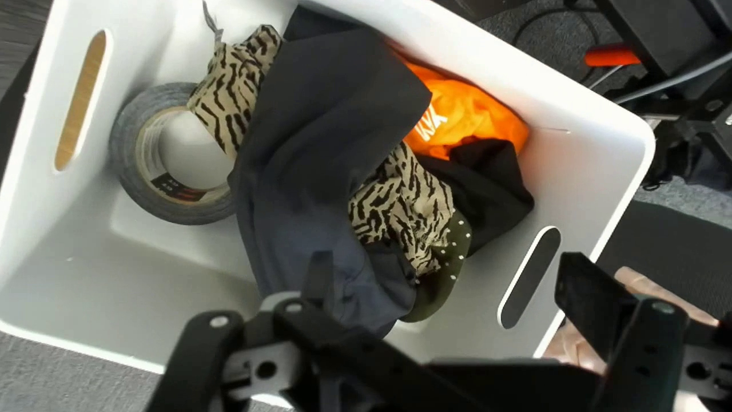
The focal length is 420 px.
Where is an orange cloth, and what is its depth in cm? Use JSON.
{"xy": [486, 118], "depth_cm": 38.2}
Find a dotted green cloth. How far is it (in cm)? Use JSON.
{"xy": [443, 281], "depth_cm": 37.4}
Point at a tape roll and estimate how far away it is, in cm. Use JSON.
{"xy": [131, 154], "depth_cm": 34.1}
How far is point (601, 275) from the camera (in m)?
0.134
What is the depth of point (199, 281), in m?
0.405
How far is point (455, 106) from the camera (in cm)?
37.0
